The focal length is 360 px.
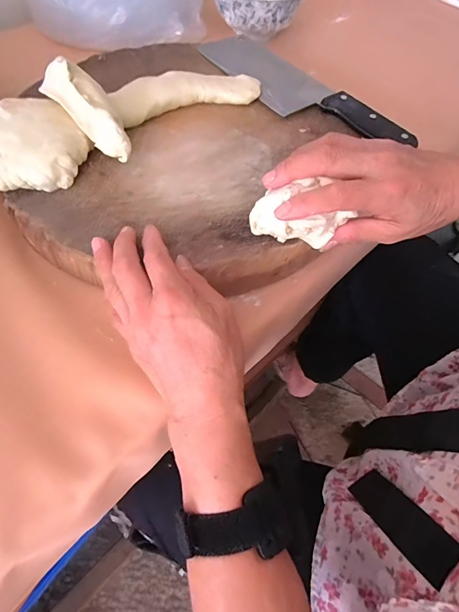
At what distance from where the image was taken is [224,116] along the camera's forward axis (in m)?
0.378

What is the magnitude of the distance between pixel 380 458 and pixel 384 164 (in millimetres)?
245

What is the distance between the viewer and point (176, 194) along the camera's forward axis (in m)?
0.311

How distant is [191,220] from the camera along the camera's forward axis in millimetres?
297

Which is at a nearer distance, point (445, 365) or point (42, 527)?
point (42, 527)

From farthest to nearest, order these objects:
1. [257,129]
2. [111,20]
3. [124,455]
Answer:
[111,20] → [257,129] → [124,455]

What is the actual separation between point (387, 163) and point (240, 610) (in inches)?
11.07

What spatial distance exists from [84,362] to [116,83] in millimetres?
316

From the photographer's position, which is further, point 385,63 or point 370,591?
point 385,63

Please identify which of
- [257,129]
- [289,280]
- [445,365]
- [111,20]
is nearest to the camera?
[289,280]

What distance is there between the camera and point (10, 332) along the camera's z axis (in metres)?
0.275

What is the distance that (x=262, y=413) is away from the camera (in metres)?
0.951

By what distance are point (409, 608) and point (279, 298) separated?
0.707 ft

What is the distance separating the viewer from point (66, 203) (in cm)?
30.0

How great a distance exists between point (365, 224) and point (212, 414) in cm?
17.9

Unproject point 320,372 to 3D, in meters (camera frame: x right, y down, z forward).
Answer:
(0.180, 0.133, 0.708)

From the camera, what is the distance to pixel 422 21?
0.657 metres

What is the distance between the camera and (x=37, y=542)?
0.219 meters

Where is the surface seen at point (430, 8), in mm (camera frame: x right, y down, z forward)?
(379, -562, 673)

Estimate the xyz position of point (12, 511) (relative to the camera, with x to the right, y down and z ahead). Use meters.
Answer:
(-0.132, 0.125, 0.217)

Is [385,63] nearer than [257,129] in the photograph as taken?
No

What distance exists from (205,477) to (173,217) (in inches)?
7.81

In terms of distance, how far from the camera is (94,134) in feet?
1.018
